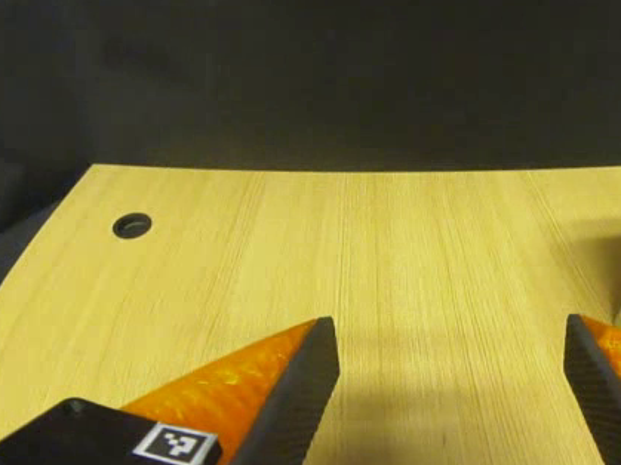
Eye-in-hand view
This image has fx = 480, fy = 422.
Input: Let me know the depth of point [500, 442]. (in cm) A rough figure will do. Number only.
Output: 34
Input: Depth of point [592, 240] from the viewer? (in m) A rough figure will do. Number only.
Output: 0.48
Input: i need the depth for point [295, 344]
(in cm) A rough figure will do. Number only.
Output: 15
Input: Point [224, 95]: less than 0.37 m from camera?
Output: no
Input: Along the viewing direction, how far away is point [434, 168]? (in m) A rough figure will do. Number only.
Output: 0.58
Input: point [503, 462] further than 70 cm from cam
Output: no
